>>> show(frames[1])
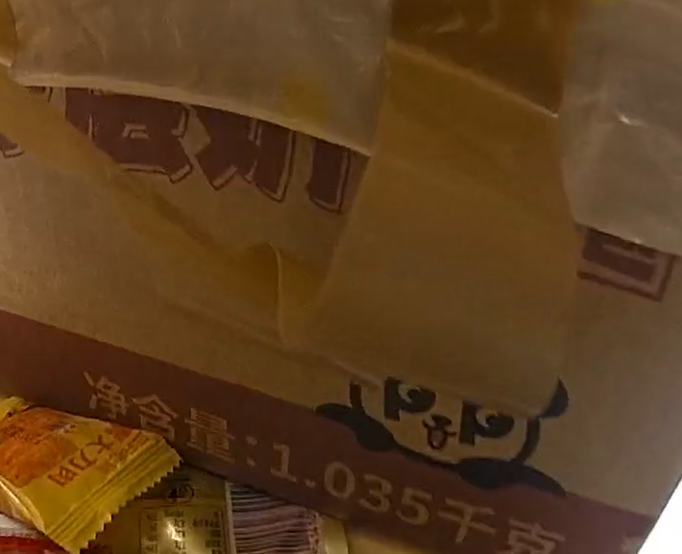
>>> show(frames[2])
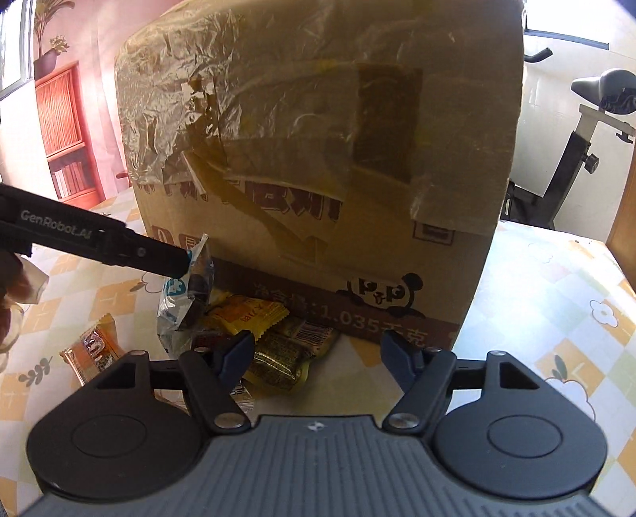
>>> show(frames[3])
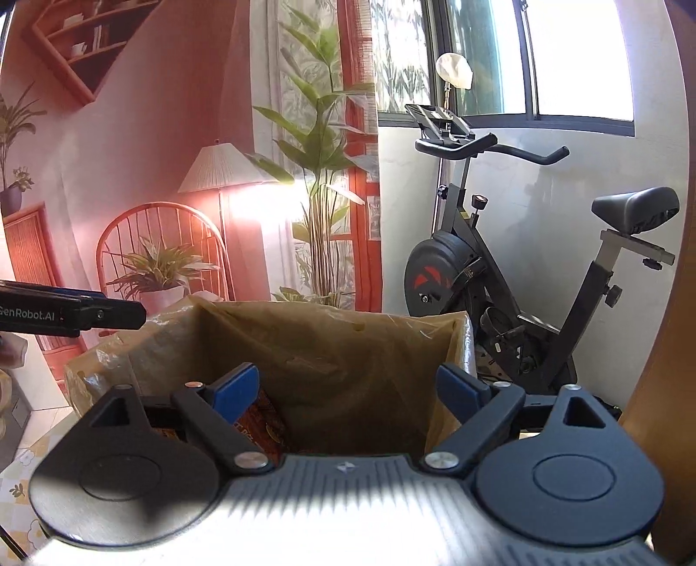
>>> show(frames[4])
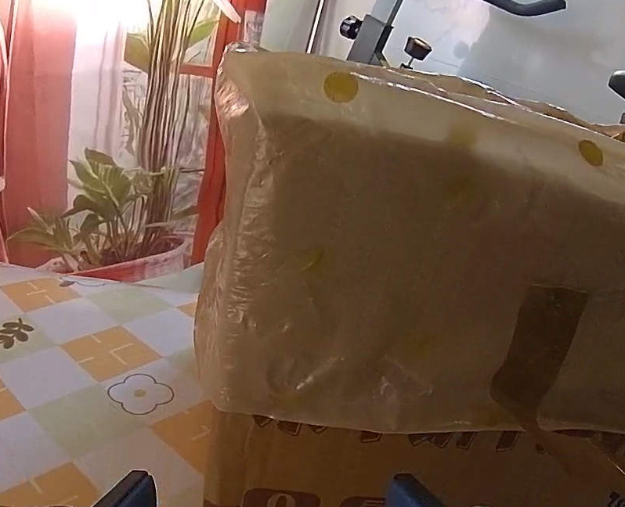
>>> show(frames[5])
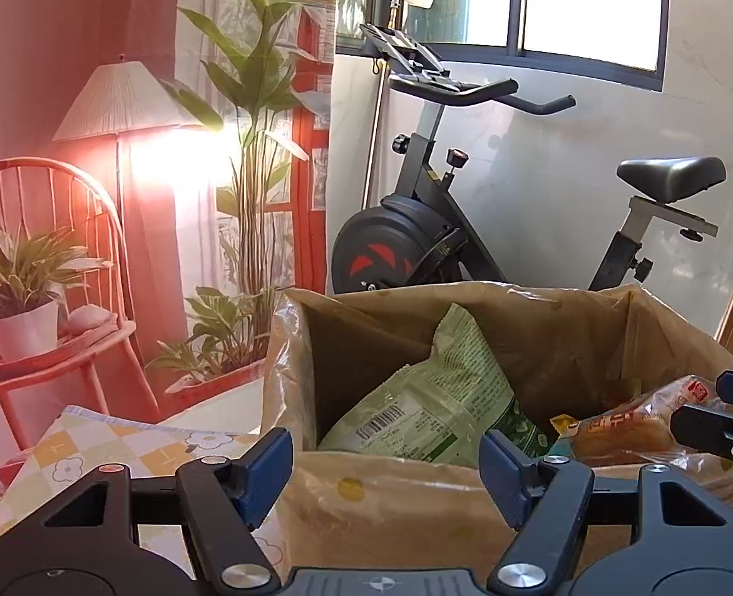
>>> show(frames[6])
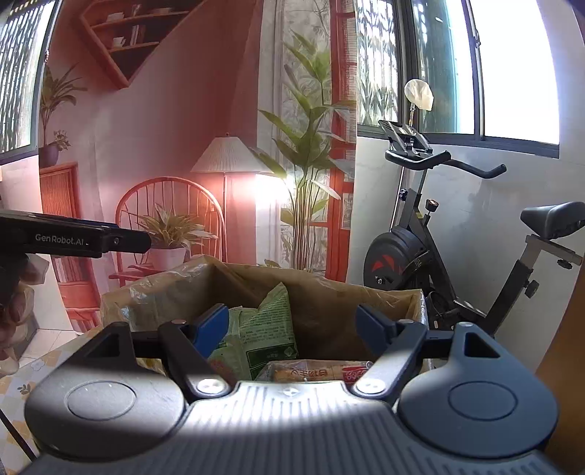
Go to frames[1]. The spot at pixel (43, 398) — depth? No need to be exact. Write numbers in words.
twenty centimetres
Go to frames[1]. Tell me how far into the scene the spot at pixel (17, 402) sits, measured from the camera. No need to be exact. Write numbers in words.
twenty centimetres
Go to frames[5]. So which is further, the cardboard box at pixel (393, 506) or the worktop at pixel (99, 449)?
the worktop
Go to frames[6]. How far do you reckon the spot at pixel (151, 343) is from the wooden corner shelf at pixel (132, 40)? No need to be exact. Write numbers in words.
one hundred three centimetres
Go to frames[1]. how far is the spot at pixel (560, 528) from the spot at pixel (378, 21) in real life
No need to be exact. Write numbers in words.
eleven centimetres
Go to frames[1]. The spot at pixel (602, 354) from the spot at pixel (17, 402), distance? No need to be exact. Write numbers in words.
seventeen centimetres
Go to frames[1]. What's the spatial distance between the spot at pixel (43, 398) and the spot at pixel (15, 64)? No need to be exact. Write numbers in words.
ten centimetres
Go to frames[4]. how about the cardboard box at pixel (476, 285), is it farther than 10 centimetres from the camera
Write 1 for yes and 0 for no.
1
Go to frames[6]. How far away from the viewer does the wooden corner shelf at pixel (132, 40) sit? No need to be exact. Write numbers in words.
sixty-two centimetres
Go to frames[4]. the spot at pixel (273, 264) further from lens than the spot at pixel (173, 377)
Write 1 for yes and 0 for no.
0
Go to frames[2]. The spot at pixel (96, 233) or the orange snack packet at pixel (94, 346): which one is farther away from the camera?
the orange snack packet at pixel (94, 346)
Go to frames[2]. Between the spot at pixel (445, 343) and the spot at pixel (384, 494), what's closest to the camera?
the spot at pixel (384, 494)
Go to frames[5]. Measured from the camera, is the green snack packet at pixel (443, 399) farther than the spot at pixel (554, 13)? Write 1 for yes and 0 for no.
0
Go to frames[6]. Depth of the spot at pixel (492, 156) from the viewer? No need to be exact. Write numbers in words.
eighty-six centimetres
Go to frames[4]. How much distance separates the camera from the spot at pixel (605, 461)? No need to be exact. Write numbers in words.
twenty-five centimetres
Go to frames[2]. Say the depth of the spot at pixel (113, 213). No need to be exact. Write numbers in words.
forty-two centimetres
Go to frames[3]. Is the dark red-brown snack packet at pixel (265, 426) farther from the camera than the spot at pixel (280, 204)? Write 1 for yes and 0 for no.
0
